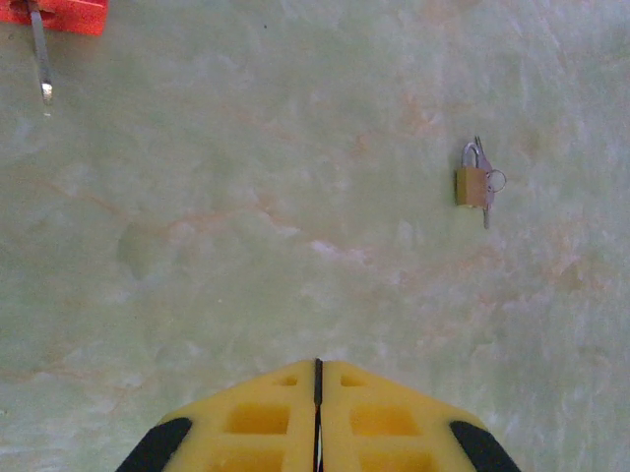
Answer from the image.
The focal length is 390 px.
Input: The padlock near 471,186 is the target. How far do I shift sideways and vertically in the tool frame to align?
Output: right: 9.6 centimeters, then down: 2.0 centimeters
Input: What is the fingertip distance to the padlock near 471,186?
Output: 19.1 centimeters
